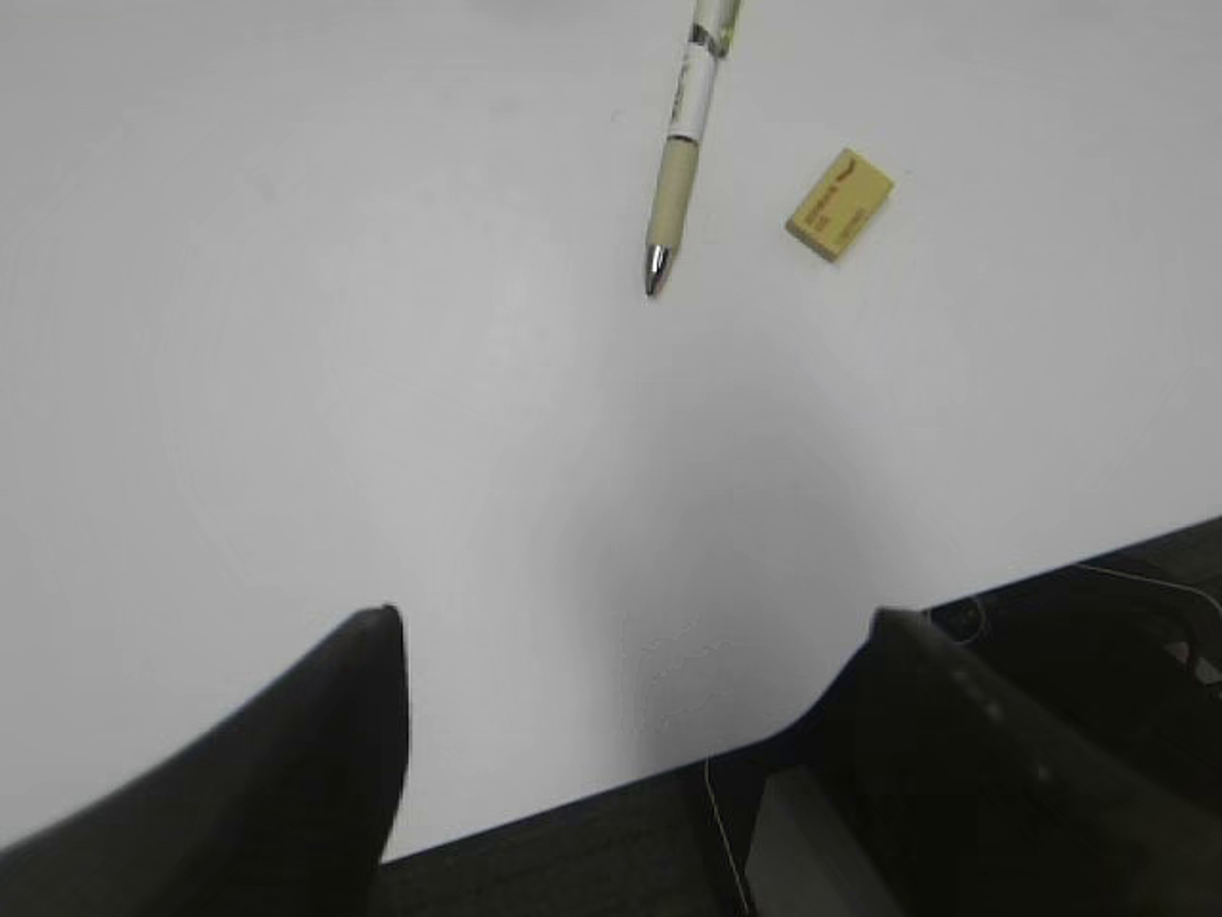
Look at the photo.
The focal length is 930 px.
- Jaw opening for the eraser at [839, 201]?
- 2.1 centimeters.
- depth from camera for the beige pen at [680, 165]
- 30.5 centimeters.
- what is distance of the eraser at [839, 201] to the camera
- 29.7 centimeters.
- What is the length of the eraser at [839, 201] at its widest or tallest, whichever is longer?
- 3.3 centimeters.
